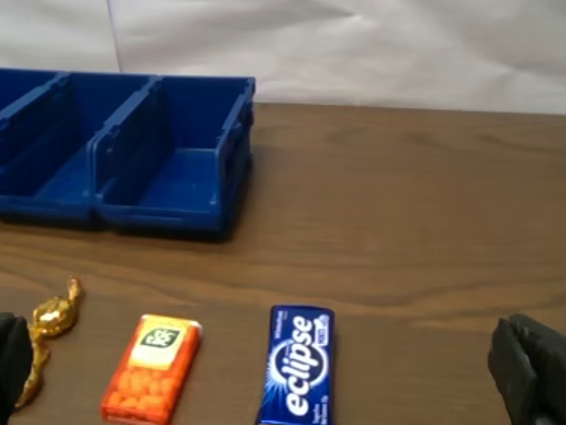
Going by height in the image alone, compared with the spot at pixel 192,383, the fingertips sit higher.
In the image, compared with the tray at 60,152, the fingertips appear lower.
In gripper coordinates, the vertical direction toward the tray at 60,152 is down.
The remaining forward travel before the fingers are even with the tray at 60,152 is 35.2 cm.
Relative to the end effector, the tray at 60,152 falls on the left.
